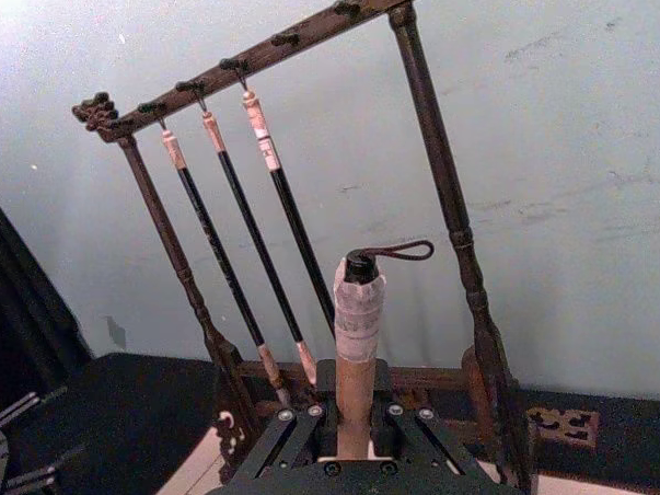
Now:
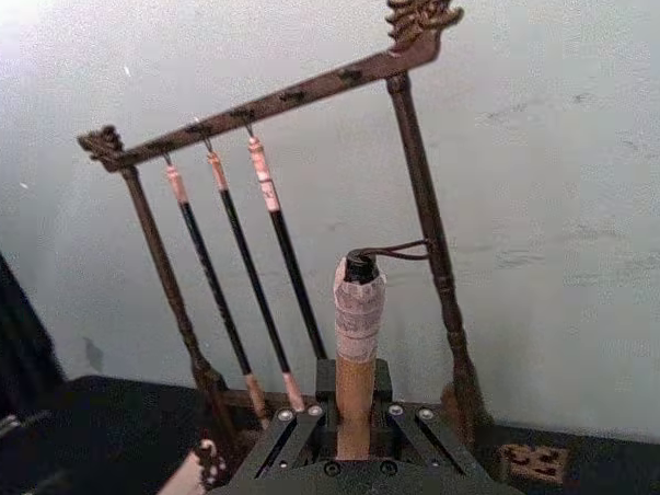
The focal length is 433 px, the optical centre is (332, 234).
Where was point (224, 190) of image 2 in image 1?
[222, 151]
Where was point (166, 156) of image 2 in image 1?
[161, 120]
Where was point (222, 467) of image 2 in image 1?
[241, 438]
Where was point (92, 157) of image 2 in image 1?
[88, 128]
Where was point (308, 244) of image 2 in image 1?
[317, 209]
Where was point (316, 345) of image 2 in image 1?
[328, 315]
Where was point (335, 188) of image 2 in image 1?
[342, 147]
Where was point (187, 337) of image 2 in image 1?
[198, 310]
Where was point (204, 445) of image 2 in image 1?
[222, 417]
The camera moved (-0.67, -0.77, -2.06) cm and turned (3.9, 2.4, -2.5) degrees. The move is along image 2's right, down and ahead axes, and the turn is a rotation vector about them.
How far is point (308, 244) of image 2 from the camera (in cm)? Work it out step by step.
In image 1: (317, 209)
Lens distortion: small
Without the rotation = (317, 209) rotated by (-3.9, -2.4, 2.5) degrees = (299, 237)
Disparity in x = 299 - 308 = -9 px, too small to triangulate
Estimated depth ≈ 45.5 cm
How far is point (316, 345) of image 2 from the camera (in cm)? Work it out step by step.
In image 1: (328, 315)
Lens distortion: small
Without the rotation = (328, 315) rotated by (-3.9, -2.4, 2.5) degrees = (305, 345)
Disparity in x = 305 - 316 = -11 px
Pixels from centre = 305 - 332 = -27 px
Depth = (focal length × move right - pixels from centre × move ahead) / disparity = (433 × (-0.67) - (-27) × (-2.06)) / (-11) = (-290.11 - 55.62) / (-11) = -345.73 / (-11) = 31.4 cm
